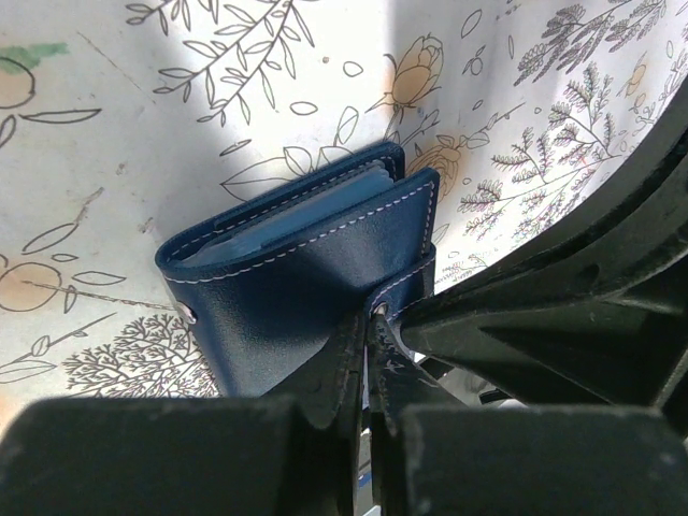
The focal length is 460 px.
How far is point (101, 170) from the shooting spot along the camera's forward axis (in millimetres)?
94

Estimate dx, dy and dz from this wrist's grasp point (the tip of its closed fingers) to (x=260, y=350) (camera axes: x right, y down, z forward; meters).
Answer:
(-0.030, 0.006, -0.018)

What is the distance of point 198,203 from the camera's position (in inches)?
4.34

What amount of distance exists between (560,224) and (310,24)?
0.085 meters

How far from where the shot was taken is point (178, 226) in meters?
0.111

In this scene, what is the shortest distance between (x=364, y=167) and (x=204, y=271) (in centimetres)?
5.2

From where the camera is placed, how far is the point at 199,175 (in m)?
0.106

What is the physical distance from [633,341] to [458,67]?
90 mm

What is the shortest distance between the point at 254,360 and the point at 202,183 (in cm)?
5.2

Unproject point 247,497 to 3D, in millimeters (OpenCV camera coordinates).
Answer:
(-6, 16, 30)

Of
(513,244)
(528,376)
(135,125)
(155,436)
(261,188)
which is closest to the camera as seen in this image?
(155,436)

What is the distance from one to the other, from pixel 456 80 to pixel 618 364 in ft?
0.306

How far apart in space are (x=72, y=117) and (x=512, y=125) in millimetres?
137

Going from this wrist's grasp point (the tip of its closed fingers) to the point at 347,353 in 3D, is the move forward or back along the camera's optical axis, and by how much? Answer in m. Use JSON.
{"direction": "back", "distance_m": 0.044}

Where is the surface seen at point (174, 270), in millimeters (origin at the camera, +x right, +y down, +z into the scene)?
(-38, 3, 107)

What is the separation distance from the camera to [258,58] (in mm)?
98

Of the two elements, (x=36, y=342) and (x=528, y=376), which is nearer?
(x=36, y=342)

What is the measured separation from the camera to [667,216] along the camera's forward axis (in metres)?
0.085

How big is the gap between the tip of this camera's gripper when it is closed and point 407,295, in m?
0.019

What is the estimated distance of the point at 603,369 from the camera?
123 millimetres

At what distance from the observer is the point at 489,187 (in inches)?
7.06

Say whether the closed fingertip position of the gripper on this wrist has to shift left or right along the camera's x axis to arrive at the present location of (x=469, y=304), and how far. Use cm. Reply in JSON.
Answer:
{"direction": "right", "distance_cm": 3.2}

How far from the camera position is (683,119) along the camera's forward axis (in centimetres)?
9.4

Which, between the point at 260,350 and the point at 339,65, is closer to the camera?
the point at 339,65

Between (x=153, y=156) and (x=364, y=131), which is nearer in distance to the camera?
(x=153, y=156)

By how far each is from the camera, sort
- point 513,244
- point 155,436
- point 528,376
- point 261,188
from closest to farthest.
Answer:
point 155,436 < point 261,188 < point 528,376 < point 513,244

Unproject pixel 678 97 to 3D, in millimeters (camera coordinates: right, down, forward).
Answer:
(76, -36, 100)
